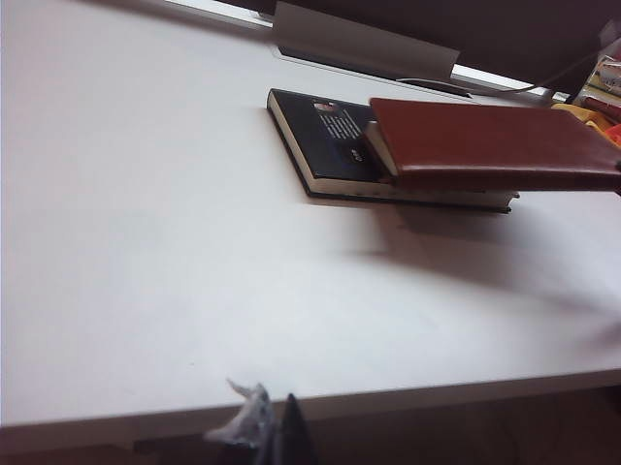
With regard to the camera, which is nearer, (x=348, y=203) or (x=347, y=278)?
(x=347, y=278)

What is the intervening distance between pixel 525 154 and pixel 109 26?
49.1 centimetres

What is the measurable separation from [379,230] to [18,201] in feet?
0.848

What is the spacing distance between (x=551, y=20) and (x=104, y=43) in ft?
2.689

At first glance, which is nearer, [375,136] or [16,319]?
[16,319]

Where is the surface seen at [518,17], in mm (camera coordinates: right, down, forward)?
(384, -416, 851)

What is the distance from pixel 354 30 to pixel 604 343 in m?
0.623

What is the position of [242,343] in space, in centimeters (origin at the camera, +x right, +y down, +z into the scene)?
(-4.3, 6.1, 24.5)

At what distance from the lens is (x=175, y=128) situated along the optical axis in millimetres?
398

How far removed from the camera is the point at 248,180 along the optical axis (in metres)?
0.370

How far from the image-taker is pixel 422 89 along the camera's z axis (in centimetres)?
72.7

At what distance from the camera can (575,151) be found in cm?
36.8

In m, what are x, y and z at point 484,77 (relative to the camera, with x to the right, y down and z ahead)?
(0.339, -0.319, 0.905)

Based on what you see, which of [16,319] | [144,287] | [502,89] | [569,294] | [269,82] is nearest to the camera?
[16,319]

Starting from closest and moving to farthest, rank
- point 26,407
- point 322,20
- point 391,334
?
point 26,407 → point 391,334 → point 322,20

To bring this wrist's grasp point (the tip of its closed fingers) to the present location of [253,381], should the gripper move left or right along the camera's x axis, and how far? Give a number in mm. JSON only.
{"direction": "left", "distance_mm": 25}

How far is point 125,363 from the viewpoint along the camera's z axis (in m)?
0.216

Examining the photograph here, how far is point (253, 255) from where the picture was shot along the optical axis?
11.89 inches

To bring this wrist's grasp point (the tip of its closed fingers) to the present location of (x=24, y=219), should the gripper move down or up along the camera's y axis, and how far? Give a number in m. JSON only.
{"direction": "up", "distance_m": 0.046}

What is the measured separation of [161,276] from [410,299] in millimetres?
170

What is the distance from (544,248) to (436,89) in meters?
0.412

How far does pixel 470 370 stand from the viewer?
0.922 ft

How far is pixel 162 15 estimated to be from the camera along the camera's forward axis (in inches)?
24.46

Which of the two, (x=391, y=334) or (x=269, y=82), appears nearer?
(x=391, y=334)

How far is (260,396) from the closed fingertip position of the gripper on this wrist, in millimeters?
135

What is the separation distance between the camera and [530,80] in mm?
949

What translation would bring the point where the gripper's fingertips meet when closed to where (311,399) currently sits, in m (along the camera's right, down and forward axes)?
(0.006, 0.050, 0.139)
